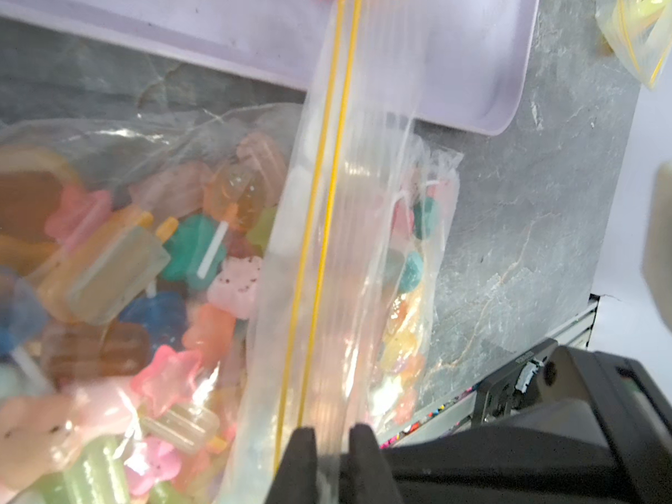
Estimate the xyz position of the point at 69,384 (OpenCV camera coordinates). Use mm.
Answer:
(-69, 32, 95)

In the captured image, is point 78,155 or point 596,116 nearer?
point 78,155

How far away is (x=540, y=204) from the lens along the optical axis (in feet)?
1.17

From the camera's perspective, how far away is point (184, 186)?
0.397ft

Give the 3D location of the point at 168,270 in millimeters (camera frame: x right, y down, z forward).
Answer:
(-51, 5, 112)

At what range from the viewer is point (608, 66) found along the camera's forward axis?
403mm

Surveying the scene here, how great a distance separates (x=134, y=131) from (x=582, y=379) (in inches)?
5.85

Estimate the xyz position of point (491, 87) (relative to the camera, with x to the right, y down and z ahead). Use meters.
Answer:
(0.100, -0.100, 0.242)

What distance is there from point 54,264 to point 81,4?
63 millimetres

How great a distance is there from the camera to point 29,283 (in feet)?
0.29

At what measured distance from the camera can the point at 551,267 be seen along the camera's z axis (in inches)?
16.46

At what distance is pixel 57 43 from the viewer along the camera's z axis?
0.314 feet

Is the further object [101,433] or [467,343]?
[467,343]

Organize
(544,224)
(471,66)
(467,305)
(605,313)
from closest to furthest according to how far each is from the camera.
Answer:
(471,66), (467,305), (544,224), (605,313)

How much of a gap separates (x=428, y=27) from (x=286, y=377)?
0.556 ft

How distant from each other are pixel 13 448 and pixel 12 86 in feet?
0.27

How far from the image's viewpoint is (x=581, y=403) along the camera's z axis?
4.06 inches

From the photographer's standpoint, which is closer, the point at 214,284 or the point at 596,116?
the point at 214,284

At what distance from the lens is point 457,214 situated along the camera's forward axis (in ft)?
0.84

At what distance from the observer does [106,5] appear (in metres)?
0.10

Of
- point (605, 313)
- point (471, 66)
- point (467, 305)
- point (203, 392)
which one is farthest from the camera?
point (605, 313)

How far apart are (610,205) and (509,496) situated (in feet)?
1.93

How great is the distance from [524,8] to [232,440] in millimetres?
284
